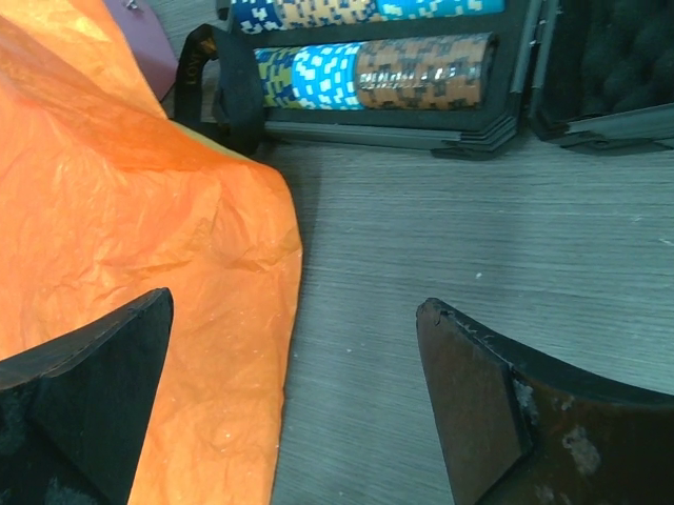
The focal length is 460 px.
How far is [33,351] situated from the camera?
0.09m

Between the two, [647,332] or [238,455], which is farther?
[238,455]

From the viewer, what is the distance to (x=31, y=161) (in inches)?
20.74

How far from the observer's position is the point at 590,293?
264mm

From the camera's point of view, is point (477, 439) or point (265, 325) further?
point (265, 325)

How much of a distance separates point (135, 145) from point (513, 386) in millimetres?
353

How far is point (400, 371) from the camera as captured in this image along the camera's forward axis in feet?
1.01

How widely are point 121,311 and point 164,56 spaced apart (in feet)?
1.19

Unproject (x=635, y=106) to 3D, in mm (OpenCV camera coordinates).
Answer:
(127, -62, 204)

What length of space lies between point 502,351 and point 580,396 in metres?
0.03

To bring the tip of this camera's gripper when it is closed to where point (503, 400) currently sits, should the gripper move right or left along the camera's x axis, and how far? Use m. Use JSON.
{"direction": "right", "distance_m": 0.047}

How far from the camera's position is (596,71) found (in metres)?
0.22

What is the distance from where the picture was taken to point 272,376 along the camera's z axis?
0.35 meters

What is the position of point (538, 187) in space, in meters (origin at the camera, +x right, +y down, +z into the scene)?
(0.118, -0.038, 0.278)

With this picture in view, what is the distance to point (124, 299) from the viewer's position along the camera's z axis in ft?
1.43

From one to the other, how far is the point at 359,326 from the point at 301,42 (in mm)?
194

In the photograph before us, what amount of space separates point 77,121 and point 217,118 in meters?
0.12

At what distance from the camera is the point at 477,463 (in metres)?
0.10

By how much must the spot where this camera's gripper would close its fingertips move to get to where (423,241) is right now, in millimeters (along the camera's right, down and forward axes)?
(72, -25, 158)

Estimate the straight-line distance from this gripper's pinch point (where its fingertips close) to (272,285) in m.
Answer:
0.21

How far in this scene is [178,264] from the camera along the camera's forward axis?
1.321 feet

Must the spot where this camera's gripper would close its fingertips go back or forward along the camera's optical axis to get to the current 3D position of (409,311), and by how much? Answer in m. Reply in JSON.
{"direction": "forward", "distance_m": 0.160}

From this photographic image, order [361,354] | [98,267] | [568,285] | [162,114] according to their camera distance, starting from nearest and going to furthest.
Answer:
[162,114] → [568,285] → [361,354] → [98,267]

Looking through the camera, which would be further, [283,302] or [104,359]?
[283,302]

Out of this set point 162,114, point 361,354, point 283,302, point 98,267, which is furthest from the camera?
point 98,267

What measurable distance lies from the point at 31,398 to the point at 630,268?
0.28 metres

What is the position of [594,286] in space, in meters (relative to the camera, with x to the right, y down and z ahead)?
(0.142, 0.019, 0.263)
